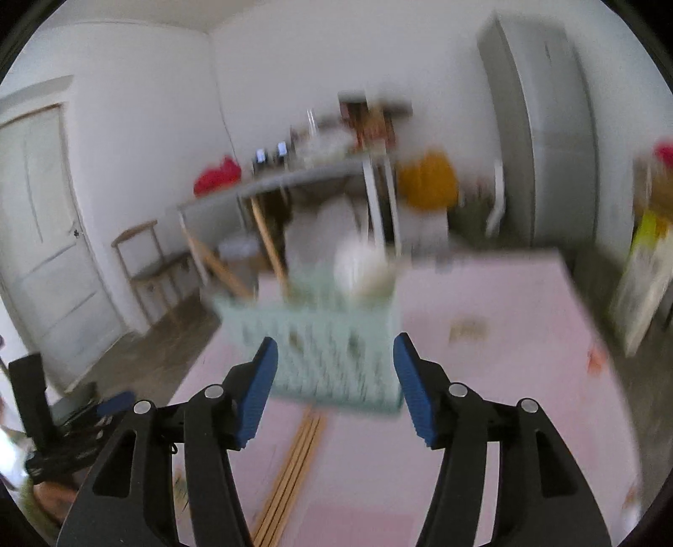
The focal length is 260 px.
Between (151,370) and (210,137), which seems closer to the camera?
(151,370)

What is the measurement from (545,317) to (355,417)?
29.9 cm

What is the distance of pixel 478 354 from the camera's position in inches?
10.69

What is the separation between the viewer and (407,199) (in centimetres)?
168.5

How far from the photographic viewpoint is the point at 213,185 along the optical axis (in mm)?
1228

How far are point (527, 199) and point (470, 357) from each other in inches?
65.50

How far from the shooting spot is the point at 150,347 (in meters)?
1.337

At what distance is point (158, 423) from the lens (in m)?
0.062

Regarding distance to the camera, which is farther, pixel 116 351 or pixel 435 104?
pixel 435 104

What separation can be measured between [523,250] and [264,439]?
179.0 centimetres

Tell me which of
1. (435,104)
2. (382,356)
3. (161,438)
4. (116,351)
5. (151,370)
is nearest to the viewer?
(161,438)

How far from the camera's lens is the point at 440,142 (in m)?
1.885

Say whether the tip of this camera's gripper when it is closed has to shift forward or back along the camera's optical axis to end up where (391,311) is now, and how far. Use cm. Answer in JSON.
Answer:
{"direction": "forward", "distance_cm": 5.0}

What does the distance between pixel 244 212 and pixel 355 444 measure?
2.106 meters

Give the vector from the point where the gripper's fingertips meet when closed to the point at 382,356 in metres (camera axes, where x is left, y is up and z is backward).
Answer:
(-0.038, -0.026, -0.075)

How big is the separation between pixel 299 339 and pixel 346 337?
0.151 feet

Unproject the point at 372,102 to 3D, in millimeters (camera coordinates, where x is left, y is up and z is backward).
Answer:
(-326, 1523, -1860)

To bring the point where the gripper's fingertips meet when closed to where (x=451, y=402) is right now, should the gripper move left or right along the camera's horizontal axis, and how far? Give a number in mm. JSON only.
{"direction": "right", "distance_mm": 37}

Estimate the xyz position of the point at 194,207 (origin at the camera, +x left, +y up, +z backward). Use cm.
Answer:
(77.3, 39.7, -125.3)

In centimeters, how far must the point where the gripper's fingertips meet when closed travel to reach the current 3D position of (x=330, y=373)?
12.1

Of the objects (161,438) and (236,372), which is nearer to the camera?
(161,438)

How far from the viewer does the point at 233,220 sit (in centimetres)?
245.9

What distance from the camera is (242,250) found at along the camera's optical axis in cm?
149.6

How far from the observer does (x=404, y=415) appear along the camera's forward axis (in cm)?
23.1

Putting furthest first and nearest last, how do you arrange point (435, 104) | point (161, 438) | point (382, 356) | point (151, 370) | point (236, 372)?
point (435, 104) → point (151, 370) → point (382, 356) → point (236, 372) → point (161, 438)

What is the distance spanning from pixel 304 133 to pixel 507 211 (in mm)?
1885

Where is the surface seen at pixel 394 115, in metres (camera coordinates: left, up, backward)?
(-0.502, 1.369, -1.827)
